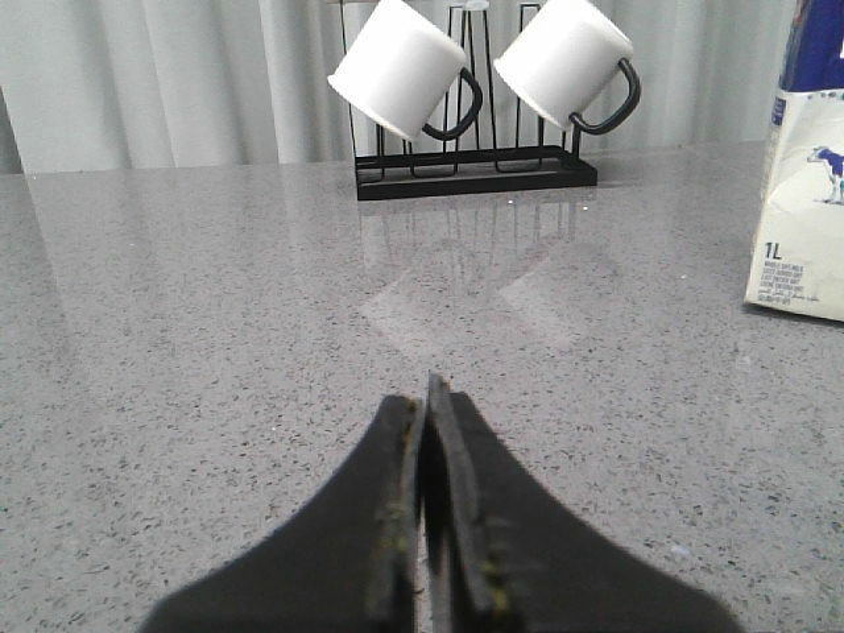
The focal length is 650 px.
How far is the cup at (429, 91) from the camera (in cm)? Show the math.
Physical size: about 12.2 cm
Edge pixels: (357, 38), (472, 122)
Size in the image = sqrt((472 - 357)^2 + (122 - 38)^2) = 142 px
Depth = focal length * physical size / size in the image = 650 * 12.2 / 142 = 55.8 cm
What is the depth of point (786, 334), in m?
0.331
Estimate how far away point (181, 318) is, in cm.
37.6
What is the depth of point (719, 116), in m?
0.776
